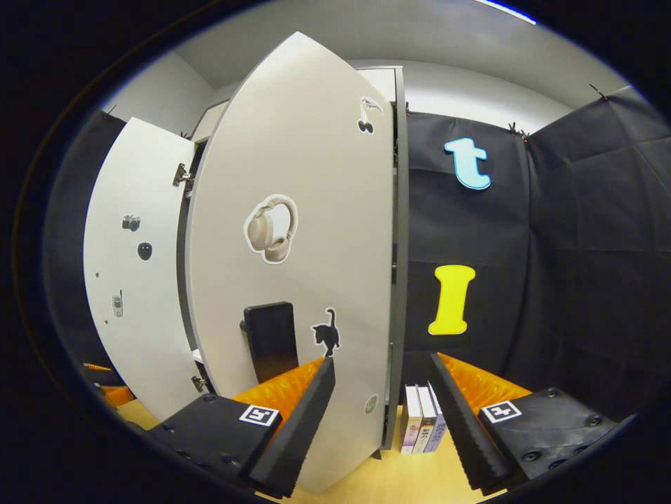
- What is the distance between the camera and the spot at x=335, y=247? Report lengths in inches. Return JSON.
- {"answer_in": 8.4}
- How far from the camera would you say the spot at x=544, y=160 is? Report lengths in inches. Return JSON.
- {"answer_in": 20.7}
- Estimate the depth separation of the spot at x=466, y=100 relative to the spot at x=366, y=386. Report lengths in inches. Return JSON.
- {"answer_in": 19.0}
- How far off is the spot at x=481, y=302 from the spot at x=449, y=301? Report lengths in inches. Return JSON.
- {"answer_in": 5.4}
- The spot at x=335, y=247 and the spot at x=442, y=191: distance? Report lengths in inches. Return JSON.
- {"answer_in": 26.7}
